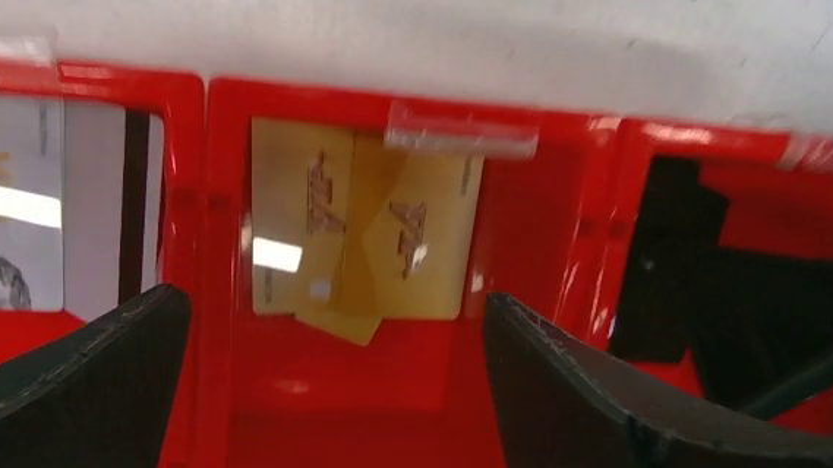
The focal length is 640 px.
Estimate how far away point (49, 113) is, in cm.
23.4
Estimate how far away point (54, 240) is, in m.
0.250
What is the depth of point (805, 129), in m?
0.288
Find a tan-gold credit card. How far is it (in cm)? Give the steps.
Pixel: (410, 189)
Opposite edges: (347, 223), (469, 241)
Size in the image = √((469 - 347)² + (241 - 223)²) = 123 px
Actual size ≈ 5.5 cm
Distance = focal length × actual size / size in the image = 640 × 5.5 / 123 = 28.6 cm
